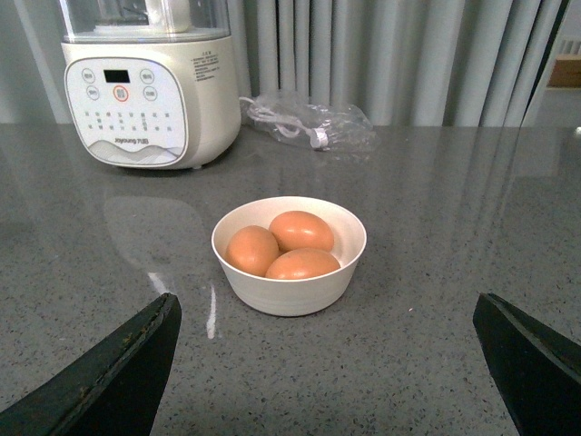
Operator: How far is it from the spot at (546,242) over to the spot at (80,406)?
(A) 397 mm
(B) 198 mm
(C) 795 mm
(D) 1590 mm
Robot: A
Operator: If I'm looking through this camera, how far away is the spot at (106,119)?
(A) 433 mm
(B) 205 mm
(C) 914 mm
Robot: A
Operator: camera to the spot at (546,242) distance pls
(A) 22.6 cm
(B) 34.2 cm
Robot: B
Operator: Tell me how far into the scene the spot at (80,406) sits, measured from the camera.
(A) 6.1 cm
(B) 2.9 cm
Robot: A
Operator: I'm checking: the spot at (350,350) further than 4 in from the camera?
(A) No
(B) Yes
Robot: B
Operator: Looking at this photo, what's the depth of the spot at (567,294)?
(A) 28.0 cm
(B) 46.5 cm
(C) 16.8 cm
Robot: A
